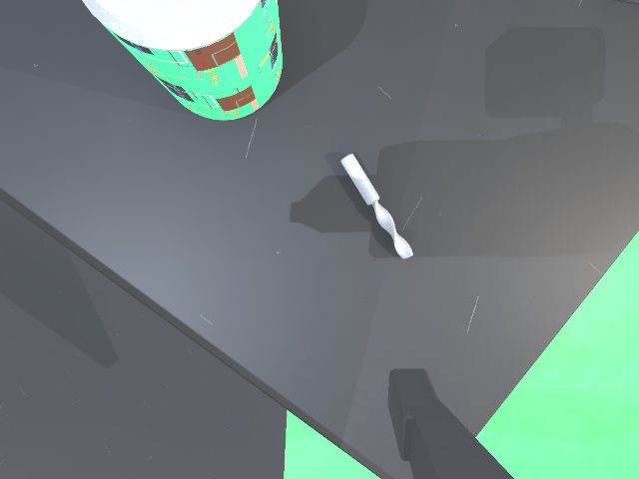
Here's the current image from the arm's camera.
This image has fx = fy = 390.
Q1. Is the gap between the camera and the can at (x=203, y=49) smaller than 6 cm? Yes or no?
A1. no

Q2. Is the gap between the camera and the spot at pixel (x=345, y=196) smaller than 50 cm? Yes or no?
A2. yes

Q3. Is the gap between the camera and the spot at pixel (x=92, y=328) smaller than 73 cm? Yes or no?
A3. yes

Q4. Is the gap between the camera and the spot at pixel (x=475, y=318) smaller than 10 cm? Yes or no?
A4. no

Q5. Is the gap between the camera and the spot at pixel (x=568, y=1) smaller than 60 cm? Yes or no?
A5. yes

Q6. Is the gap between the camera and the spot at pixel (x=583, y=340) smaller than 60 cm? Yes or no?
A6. no

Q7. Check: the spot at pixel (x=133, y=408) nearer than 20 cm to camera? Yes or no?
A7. no

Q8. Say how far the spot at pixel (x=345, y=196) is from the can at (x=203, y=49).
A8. 13.2 cm

